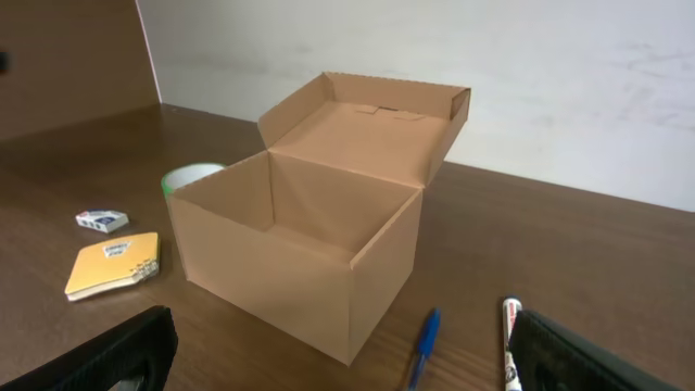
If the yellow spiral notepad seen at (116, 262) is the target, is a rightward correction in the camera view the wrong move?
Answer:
Yes.
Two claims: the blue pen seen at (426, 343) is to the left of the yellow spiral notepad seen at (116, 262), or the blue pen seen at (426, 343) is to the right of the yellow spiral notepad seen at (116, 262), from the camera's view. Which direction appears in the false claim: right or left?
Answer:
Left.
